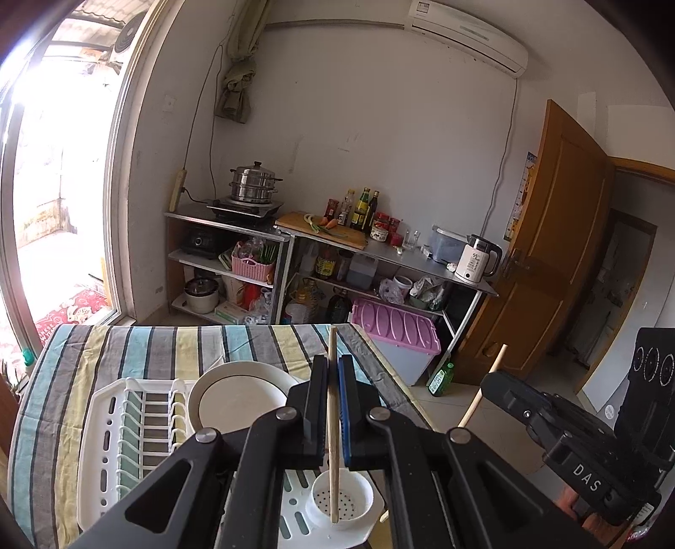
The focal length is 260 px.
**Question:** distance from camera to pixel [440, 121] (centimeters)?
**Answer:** about 123.4cm

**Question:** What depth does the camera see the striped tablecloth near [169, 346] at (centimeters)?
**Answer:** about 40.7cm

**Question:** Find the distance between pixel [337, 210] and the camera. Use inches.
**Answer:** about 60.0in

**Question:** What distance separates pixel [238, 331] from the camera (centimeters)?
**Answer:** about 50.6cm

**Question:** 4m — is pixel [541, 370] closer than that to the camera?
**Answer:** yes

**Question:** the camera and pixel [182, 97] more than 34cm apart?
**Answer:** yes

